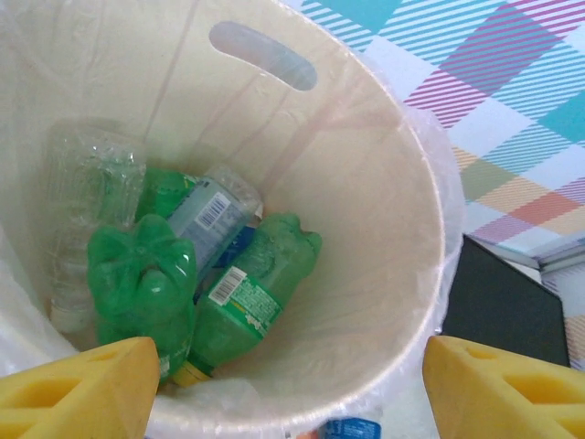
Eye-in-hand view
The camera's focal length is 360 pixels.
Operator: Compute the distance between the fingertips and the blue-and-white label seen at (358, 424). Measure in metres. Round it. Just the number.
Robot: 0.37
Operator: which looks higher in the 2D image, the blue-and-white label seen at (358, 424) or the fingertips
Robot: the fingertips
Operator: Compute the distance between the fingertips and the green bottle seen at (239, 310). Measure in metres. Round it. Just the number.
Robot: 0.18
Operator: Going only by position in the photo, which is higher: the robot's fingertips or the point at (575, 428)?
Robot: the robot's fingertips
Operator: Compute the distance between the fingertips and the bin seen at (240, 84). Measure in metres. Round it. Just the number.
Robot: 0.26
